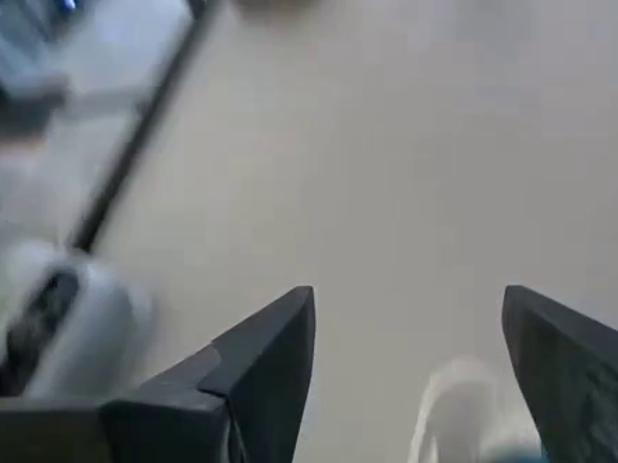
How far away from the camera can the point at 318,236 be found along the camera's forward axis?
409mm

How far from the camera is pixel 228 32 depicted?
62.0 cm

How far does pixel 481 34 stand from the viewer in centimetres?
42.0

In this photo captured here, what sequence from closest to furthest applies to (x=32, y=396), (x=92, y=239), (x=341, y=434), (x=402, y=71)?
1. (x=341, y=434)
2. (x=32, y=396)
3. (x=402, y=71)
4. (x=92, y=239)

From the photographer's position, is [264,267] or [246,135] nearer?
[264,267]

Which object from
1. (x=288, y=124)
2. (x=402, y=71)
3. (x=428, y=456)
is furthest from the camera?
(x=288, y=124)

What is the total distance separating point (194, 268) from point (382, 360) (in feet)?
0.718

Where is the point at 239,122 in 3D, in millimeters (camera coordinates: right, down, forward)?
(-77, -125, 530)

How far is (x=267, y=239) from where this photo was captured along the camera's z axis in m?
0.436

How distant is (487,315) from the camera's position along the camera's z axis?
310 millimetres

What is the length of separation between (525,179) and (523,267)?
0.244 feet

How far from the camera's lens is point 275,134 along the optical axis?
493mm

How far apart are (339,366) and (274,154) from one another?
0.235m

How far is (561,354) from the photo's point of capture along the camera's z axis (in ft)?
0.244

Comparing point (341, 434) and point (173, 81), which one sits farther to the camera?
point (173, 81)

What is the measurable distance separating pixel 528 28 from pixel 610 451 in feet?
1.427

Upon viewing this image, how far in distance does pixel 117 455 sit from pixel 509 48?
454mm

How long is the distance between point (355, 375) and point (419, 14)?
375 mm

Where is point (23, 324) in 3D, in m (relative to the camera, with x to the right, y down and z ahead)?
(-0.250, 0.082, 0.432)

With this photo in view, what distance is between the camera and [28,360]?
0.407 metres

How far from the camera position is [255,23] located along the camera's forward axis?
0.600 m

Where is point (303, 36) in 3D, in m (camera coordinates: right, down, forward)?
(-0.005, -0.233, 0.545)
